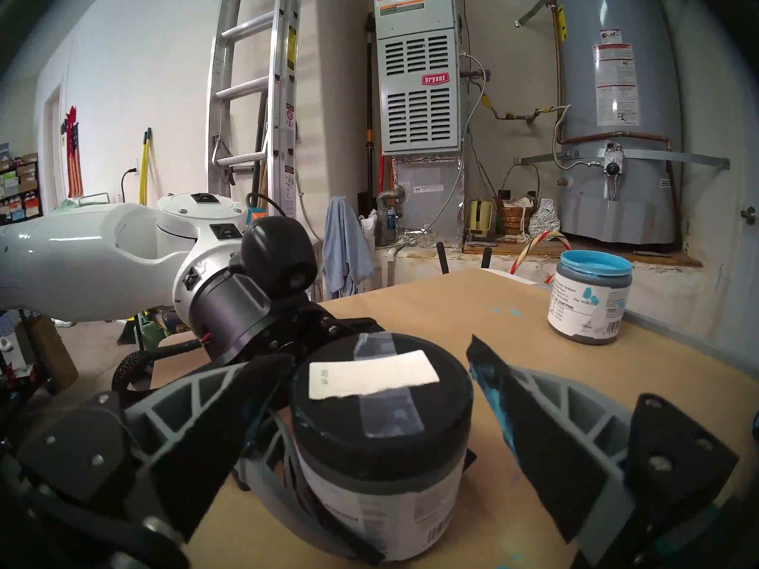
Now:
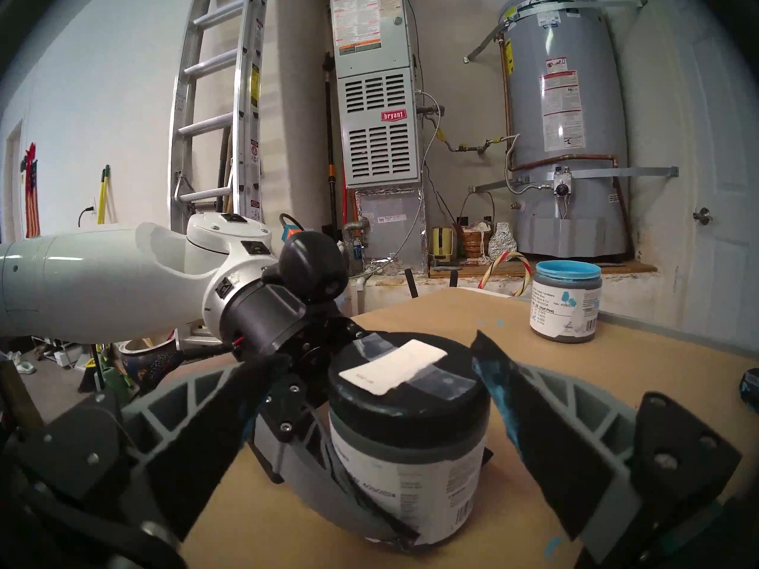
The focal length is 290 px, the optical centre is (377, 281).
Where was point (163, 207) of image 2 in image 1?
[201, 170]
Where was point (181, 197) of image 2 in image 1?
[218, 160]
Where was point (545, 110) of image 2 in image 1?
[599, 82]
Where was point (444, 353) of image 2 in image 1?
moved
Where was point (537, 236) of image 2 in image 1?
[583, 217]
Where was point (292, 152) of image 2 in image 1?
[329, 116]
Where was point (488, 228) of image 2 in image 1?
[531, 204]
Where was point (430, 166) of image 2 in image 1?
[474, 134]
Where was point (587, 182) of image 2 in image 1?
[639, 163]
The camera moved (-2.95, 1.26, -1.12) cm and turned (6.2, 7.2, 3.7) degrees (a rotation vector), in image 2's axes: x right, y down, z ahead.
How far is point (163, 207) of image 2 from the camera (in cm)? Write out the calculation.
Match in image 1: (201, 170)
Lens distortion: too large to triangulate
Depth by eye ≈ 159.4 cm
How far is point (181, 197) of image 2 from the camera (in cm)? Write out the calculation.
Match in image 1: (218, 160)
Lens distortion: too large to triangulate
Depth by eye ≈ 115.6 cm
